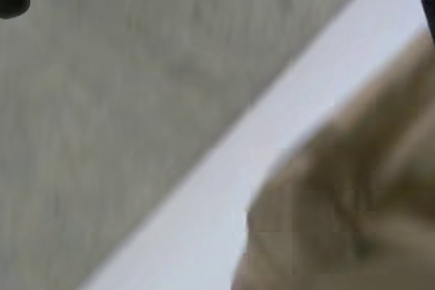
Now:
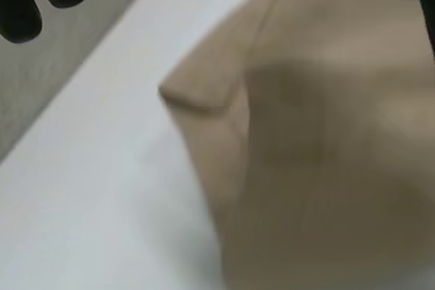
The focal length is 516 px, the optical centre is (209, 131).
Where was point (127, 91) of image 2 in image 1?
[201, 228]
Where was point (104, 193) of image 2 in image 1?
out of view
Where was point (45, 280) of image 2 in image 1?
out of view
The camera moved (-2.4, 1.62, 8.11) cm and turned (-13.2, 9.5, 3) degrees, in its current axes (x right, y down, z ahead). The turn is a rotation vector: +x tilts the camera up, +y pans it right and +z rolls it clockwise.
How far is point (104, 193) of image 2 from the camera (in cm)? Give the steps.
Match in image 1: out of view, so can't triangulate
Depth by eye: about 39.9 cm
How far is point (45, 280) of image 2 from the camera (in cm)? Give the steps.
Match in image 1: out of view, so can't triangulate
Depth by eye: about 37.1 cm
